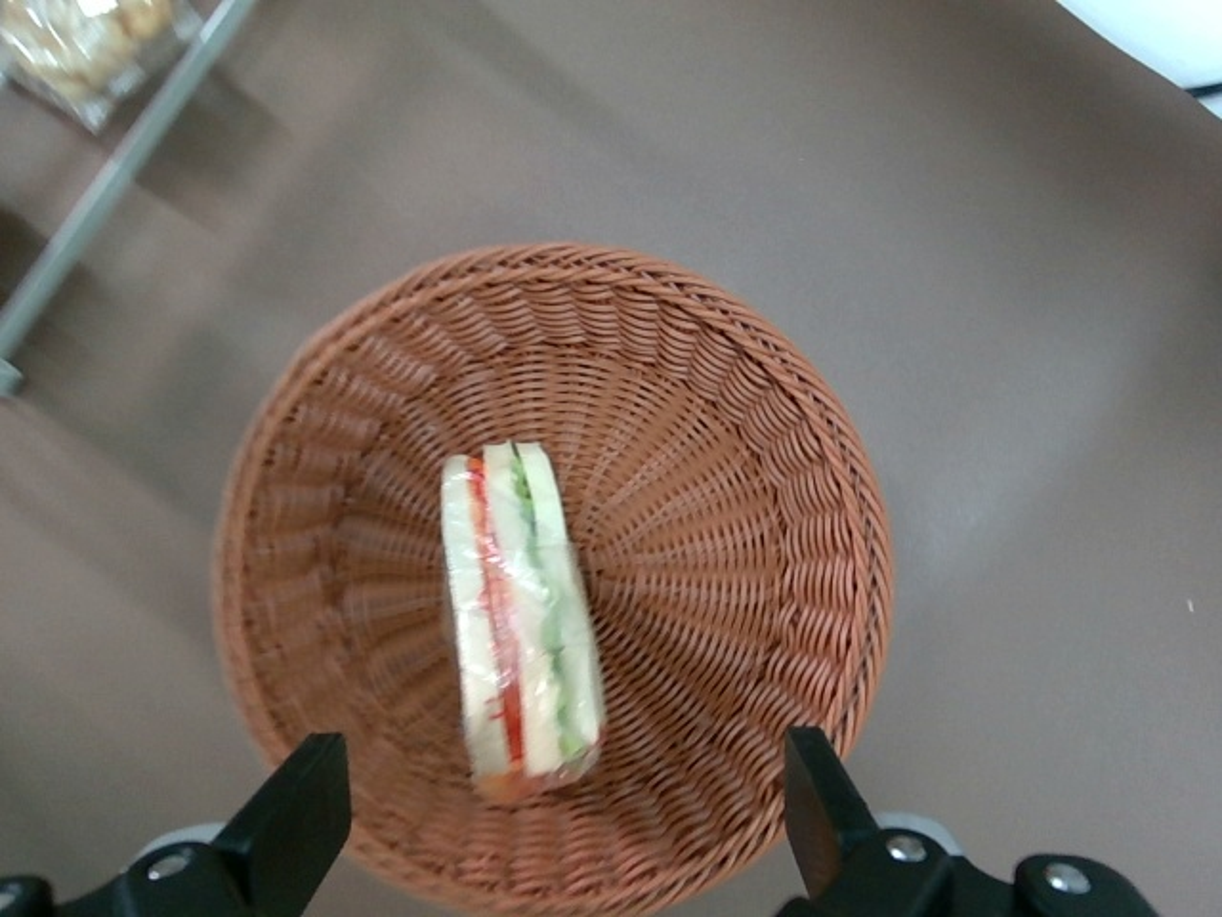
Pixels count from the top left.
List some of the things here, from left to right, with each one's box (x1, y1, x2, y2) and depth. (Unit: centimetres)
glass shelf: [0, 0, 256, 397]; 36.7 cm
brown wicker basket: [216, 245, 890, 917]; 35.8 cm
wrapped sandwich: [441, 443, 603, 802]; 27.6 cm

